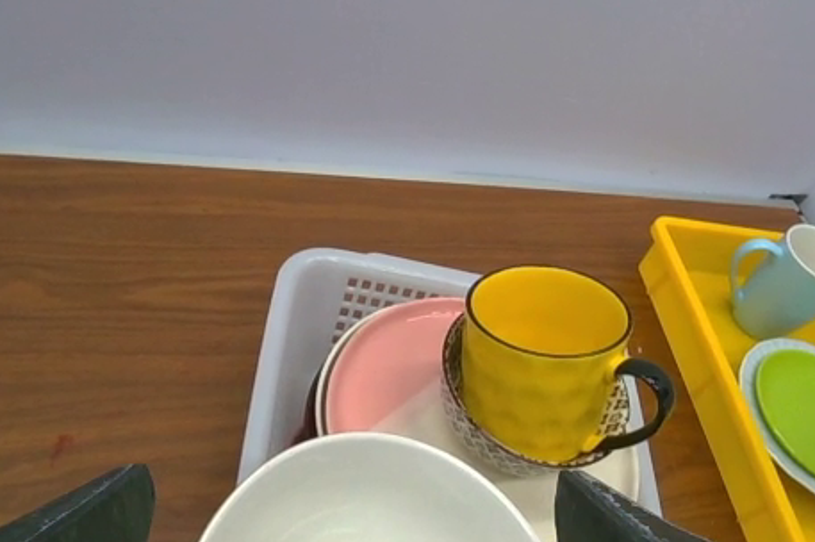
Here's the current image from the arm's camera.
Compared with the fingertips, the small patterned bowl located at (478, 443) sits off to the side by 0.058m to the right.
Measured along the approach axis, the fingertips are short of the yellow mug by 0.192m.
In the left-right direction, the yellow mug is displaced from the claw by 0.097m to the right.
Along the camera's viewing axis, the small patterned bowl is 0.377m out.
